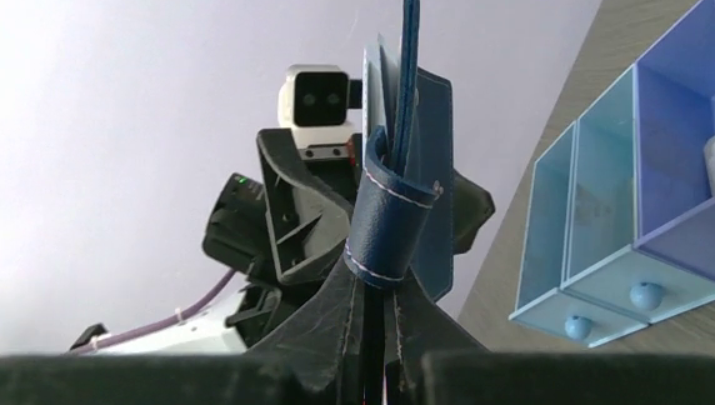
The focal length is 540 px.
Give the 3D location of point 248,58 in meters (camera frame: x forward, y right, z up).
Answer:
(0.776, -0.154, 0.205)

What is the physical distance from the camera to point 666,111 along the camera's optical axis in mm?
373

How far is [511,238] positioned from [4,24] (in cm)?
75.3

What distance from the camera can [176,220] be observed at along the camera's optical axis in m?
0.83

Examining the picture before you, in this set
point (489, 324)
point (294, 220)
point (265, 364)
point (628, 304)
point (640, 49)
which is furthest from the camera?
point (489, 324)

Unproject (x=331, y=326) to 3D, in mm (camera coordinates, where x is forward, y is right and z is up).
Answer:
(90, -4, -21)

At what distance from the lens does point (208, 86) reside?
785 mm

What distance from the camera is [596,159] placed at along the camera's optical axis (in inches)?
17.03

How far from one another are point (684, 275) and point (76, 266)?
817 mm

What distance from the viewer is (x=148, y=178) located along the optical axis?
813 millimetres

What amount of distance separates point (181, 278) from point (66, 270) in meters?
0.17

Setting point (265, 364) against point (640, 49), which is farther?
point (640, 49)

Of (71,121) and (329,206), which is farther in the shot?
(71,121)

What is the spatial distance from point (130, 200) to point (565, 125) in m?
0.62

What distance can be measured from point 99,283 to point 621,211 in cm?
75.1

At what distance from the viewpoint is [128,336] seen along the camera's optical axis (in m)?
0.51

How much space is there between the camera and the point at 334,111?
15.58 inches

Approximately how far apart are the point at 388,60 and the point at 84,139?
790mm

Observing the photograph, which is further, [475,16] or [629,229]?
[475,16]

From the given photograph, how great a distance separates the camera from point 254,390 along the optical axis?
33 mm

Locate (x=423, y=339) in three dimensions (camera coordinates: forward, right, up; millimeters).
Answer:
(84, 10, -21)

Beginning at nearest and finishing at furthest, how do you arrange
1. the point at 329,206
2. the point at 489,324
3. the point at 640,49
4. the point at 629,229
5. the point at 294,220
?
the point at 329,206 < the point at 294,220 < the point at 629,229 < the point at 640,49 < the point at 489,324

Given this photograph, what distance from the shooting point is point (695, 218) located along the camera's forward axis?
0.890 ft
